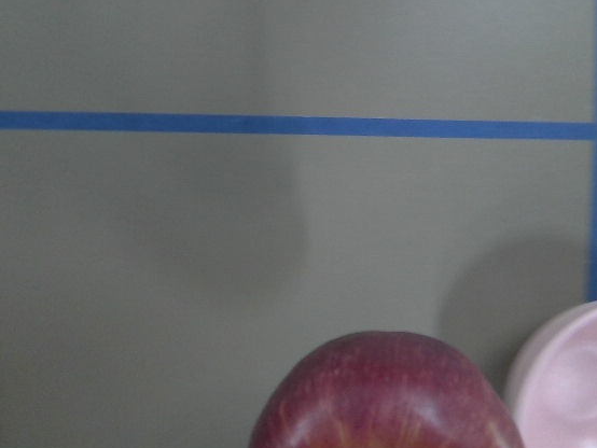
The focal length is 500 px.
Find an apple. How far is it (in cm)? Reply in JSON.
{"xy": [374, 397], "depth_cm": 12.9}
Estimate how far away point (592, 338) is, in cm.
28.2
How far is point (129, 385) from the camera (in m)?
0.275
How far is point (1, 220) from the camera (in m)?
0.270
